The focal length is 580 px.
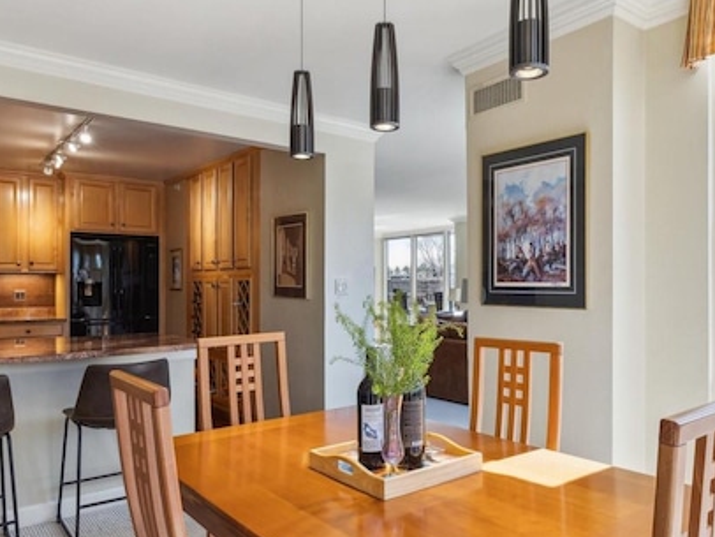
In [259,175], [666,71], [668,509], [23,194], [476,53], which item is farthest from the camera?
[23,194]

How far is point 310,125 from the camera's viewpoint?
206cm

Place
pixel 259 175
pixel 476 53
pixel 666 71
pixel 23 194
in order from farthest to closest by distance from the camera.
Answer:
1. pixel 23 194
2. pixel 259 175
3. pixel 476 53
4. pixel 666 71

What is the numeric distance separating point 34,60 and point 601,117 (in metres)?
2.83

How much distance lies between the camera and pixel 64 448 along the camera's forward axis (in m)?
3.10

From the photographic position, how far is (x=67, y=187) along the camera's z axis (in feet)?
20.0

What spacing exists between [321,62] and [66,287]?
13.2 feet

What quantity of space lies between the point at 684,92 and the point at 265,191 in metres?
3.40

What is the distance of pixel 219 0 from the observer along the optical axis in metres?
2.68

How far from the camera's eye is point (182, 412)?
12.3 feet

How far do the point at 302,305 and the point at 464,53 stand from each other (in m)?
2.29

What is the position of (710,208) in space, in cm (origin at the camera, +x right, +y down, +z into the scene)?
(150, -25, 237)

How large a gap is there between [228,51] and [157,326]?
4110 mm

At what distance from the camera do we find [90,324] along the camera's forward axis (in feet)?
19.8

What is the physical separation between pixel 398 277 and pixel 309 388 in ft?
27.1

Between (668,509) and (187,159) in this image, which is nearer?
(668,509)

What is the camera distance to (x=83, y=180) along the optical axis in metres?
6.14

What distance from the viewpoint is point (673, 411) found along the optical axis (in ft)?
8.06

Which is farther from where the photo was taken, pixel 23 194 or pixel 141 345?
pixel 23 194

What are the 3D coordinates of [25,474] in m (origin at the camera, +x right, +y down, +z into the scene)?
(-1.77, 1.12, 3.23)

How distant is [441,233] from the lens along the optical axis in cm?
1168

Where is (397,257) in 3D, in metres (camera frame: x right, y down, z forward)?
(0.90, -0.21, 12.76)

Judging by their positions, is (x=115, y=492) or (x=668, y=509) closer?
(x=668, y=509)
